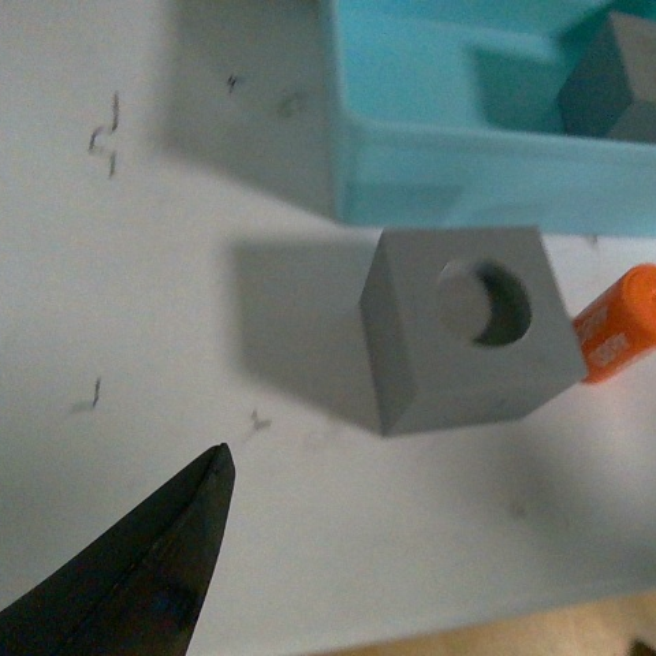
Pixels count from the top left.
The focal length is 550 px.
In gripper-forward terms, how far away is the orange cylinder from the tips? 0.186 m
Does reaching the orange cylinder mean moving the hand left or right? Right
